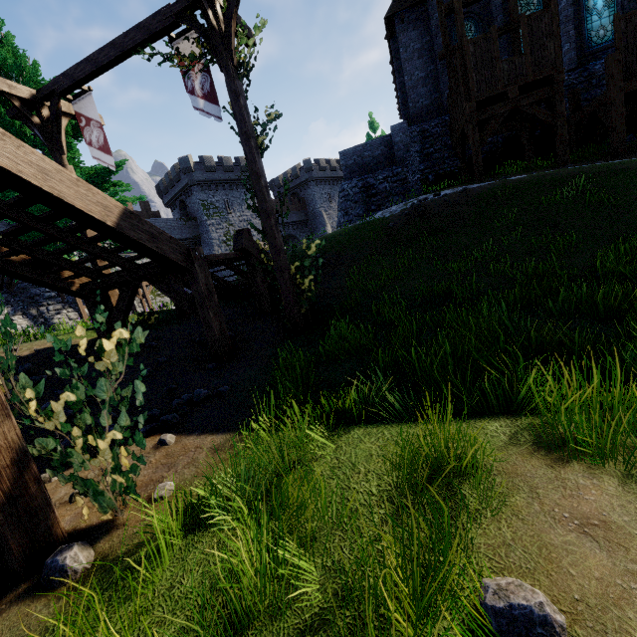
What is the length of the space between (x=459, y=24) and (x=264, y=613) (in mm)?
17458

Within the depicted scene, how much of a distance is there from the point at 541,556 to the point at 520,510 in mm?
311

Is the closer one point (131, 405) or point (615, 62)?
point (131, 405)

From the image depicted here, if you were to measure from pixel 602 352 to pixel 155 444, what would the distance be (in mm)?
5472

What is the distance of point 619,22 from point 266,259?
1466 centimetres

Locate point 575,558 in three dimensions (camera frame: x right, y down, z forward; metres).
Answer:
(1.33, 1.24, 1.65)

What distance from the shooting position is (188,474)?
129 inches

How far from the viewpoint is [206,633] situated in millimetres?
1728

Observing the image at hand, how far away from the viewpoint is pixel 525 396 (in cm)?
294

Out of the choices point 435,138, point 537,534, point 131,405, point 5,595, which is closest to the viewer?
point 537,534

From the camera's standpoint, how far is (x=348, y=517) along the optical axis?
7.41 feet

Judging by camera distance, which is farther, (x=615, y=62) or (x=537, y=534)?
(x=615, y=62)

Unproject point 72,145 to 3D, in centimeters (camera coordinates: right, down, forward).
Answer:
(-821, -576, 1062)

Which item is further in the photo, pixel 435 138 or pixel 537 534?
pixel 435 138

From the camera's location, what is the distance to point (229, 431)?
3.97 metres

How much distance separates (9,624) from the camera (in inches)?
81.7

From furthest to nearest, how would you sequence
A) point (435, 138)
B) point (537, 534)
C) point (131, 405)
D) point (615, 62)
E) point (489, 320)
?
point (435, 138), point (615, 62), point (131, 405), point (489, 320), point (537, 534)

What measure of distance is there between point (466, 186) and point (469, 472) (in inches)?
492

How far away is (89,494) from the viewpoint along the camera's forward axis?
9.39 feet

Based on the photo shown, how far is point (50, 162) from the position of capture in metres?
4.42

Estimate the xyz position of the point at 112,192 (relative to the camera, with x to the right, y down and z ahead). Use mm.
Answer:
(-7098, -4348, 11000)

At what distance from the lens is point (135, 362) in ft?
24.7

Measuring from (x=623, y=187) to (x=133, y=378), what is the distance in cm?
1292
